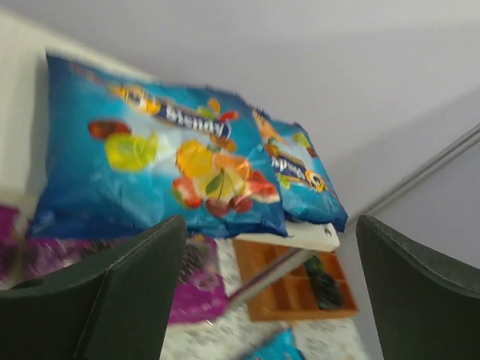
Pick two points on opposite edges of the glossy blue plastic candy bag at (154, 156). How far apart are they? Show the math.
Physical size ~ 18.2 cm
Edge pixels: (48, 146), (270, 167)
Size in pixels = sqrt((270 - 48)**2 + (167 - 146)**2) = 223 px
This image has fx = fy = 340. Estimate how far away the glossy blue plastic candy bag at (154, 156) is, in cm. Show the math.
Distance = focal length * physical size / size in pixels = 340 * 18.2 / 223 = 27.7 cm
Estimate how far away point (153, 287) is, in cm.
10.8
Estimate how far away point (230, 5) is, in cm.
45.7
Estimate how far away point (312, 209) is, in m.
0.388
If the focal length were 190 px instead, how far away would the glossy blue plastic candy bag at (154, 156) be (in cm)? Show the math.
Distance = focal length * physical size / size in pixels = 190 * 18.2 / 223 = 15.5 cm
